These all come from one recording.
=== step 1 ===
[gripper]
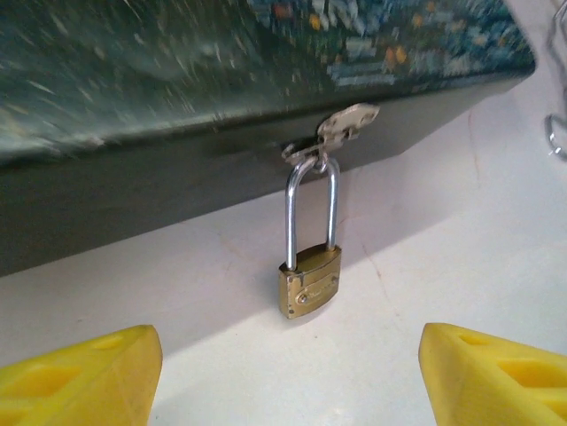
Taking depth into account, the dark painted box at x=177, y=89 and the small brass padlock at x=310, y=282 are 9.6 cm apart.
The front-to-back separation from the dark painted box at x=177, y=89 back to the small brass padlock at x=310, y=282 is 7.0 cm.
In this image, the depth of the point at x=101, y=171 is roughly 7.1 cm.
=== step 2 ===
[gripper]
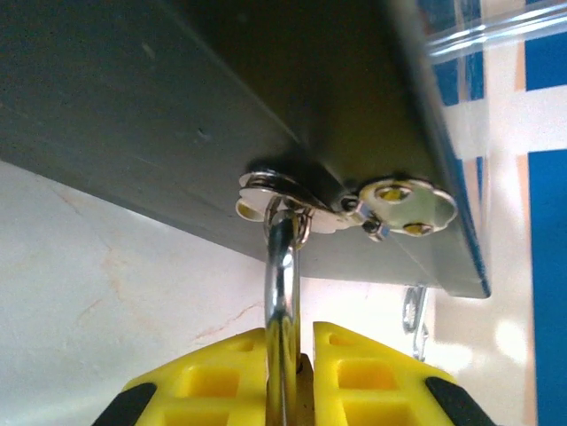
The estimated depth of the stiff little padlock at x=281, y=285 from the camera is 6.7 cm.
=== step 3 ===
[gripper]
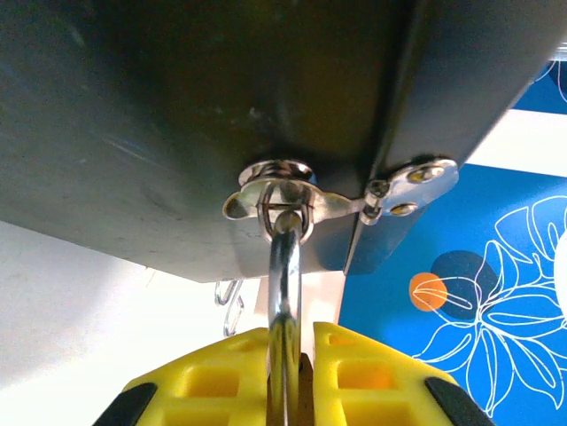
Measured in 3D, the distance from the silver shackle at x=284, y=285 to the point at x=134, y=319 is 17.5 cm.
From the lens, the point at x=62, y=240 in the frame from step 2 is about 8.4 cm away.
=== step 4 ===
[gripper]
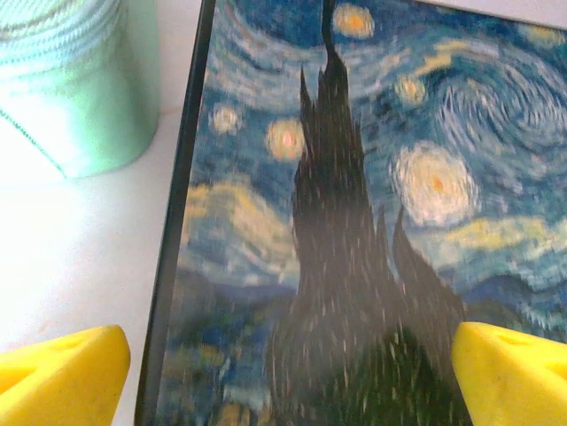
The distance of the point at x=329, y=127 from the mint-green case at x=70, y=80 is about 9.7 cm.
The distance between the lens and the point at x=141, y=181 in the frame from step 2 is 7.7 cm.
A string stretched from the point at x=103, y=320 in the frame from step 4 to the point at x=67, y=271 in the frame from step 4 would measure 3.0 cm.
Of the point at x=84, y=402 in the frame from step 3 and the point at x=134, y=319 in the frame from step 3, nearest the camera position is the point at x=84, y=402 in the frame from step 3.
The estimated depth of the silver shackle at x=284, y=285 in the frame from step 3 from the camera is 6.5 cm.
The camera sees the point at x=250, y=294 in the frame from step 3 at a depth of 47.2 cm.
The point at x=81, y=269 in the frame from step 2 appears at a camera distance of 8.8 cm.
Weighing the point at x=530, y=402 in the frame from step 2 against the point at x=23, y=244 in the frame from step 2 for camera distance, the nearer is the point at x=23, y=244 in the frame from step 2.
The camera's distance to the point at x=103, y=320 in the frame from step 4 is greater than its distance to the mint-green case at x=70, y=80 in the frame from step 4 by 3.8 cm.
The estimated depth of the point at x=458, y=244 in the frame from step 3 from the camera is 57.3 cm.
